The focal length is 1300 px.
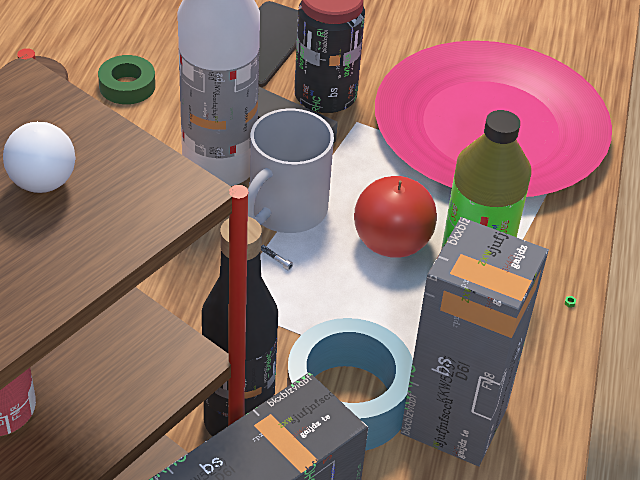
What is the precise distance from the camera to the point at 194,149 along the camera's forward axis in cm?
128.2

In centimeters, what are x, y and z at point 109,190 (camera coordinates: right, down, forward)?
(-13.0, -3.0, 80.2)

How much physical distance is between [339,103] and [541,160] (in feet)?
0.723

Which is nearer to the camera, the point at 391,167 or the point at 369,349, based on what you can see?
the point at 369,349

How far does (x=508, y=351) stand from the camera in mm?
983

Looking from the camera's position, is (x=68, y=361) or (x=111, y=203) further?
(x=68, y=361)

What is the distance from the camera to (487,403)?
103.2 centimetres

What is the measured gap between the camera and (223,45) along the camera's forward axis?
1.180 metres

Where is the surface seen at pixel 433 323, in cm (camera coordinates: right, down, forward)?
(8.7, 6.4, 99.8)

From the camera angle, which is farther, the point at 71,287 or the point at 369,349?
the point at 369,349

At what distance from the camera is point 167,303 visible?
1.200 metres

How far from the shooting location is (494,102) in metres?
1.416

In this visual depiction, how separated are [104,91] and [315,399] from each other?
2.084 ft

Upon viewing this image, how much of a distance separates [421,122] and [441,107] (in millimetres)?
35

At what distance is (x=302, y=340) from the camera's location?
1115mm

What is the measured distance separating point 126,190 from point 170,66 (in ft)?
2.152

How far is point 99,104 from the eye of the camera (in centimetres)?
85.7

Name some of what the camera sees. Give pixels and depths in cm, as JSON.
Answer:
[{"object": "bottle", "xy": [491, 178], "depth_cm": 114.2}, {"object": "mug", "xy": [290, 184], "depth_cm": 122.2}]
